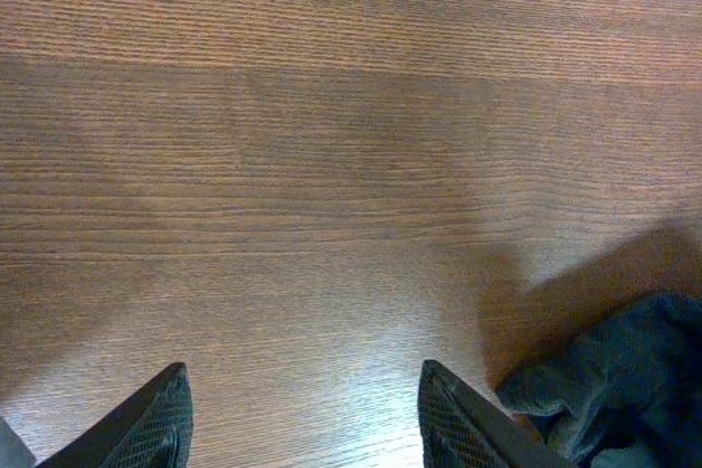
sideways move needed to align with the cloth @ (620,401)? 21.9 cm to the right
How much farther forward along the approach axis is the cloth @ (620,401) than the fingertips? Around 14.1 cm
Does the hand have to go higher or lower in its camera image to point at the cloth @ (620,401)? Down
